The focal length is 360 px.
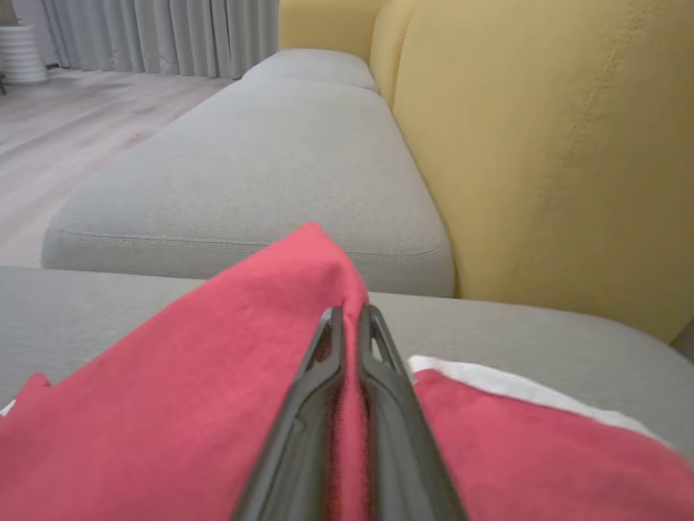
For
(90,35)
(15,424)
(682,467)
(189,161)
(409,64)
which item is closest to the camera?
(15,424)

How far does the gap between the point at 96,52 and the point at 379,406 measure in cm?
417.5

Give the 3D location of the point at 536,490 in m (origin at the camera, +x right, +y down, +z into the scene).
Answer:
(0.078, 0.095, 0.138)

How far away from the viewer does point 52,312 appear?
0.832ft

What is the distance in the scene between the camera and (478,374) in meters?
0.19

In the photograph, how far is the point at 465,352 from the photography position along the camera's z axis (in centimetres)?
26.8

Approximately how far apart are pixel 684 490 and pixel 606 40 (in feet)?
1.11

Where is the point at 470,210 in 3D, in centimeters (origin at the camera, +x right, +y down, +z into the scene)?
(17.2, -6.8, 49.9)

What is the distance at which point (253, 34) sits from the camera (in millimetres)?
3113

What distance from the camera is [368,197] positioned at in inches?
20.70

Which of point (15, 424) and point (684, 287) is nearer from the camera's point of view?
point (15, 424)

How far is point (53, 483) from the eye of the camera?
10.8cm

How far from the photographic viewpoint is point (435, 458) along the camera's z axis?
0.191 feet

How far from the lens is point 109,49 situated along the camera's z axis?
3.13 meters

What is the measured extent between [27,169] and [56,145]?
0.959 ft

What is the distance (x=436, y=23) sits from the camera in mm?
853

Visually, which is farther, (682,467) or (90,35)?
(90,35)

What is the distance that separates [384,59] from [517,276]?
1.42m

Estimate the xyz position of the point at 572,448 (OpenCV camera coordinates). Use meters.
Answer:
(0.104, 0.086, 0.155)

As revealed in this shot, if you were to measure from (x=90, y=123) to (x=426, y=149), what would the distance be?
1963 millimetres

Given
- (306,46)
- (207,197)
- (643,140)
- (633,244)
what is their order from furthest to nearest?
(306,46)
(207,197)
(633,244)
(643,140)

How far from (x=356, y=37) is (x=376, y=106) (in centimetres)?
155.5
